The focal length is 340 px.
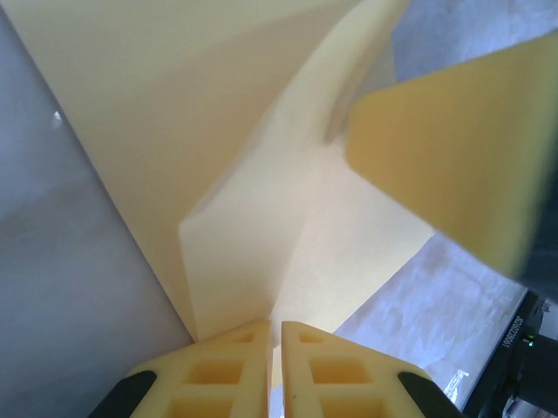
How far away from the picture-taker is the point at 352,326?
4.98 inches

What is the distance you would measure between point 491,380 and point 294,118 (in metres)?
0.30

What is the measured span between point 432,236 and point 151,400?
142 millimetres

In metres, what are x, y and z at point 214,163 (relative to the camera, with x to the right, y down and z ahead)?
(-0.013, -0.010, 0.074)

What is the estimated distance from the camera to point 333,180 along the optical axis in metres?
0.10

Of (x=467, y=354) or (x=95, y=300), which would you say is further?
(x=467, y=354)

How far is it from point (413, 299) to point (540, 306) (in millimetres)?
258

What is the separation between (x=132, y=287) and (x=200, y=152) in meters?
0.03

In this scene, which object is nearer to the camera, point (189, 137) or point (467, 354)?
point (189, 137)

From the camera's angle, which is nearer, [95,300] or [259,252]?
[95,300]

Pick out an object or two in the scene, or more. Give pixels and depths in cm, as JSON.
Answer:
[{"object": "paper", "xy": [253, 165], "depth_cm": 8.1}]

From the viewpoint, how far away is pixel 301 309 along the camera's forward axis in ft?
0.34

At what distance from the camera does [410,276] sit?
5.96 inches

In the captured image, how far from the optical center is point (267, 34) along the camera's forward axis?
0.250 feet

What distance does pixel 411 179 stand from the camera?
6.1 cm

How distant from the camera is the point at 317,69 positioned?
8.9cm

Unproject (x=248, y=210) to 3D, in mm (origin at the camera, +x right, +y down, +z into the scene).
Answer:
(-6, 0, 83)

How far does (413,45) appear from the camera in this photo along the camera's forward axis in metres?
0.12
